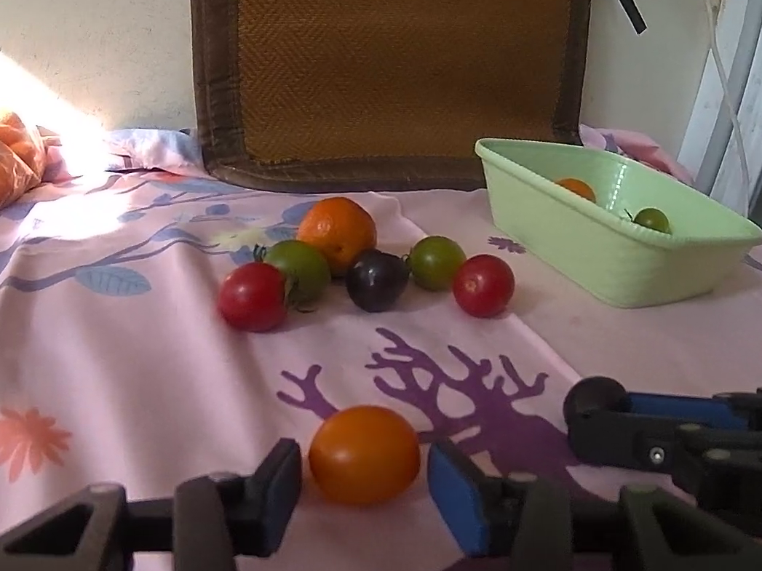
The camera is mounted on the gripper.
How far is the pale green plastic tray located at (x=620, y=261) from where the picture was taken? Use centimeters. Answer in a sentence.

From where the picture was taken, the pale green plastic tray located at (x=620, y=261) is about 26.9 centimeters away.

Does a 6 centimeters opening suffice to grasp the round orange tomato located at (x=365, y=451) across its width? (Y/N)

Y

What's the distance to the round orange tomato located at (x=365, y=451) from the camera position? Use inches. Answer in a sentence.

The estimated depth of the round orange tomato located at (x=365, y=451) from the camera is 5.7 inches.

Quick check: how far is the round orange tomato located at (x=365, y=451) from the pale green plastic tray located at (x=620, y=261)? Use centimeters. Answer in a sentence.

The actual distance between the round orange tomato located at (x=365, y=451) and the pale green plastic tray located at (x=620, y=261) is close to 19.7 centimeters.

